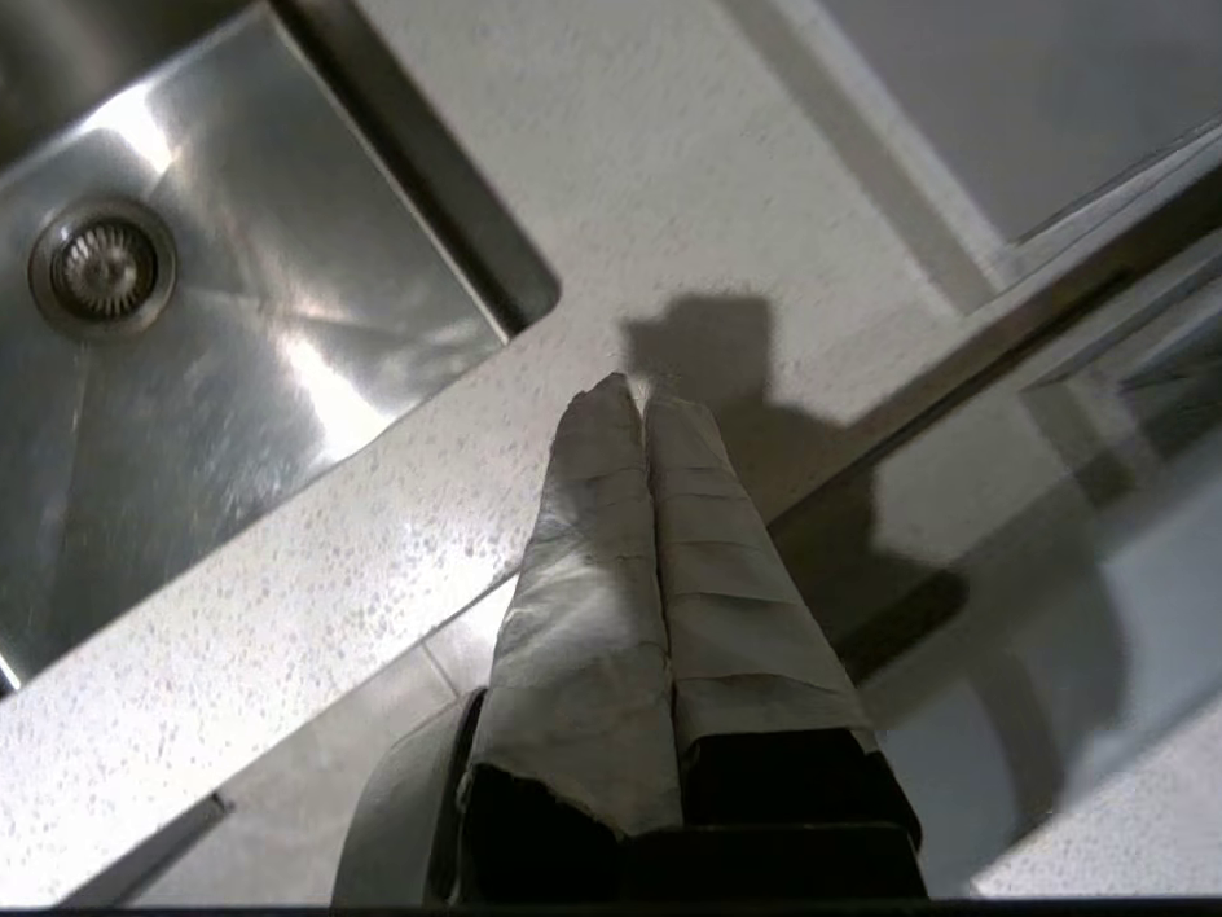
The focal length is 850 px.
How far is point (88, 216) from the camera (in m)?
0.642
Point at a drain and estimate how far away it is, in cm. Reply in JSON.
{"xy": [104, 251], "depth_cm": 64.2}
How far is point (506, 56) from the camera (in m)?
0.455
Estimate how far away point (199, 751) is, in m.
0.415
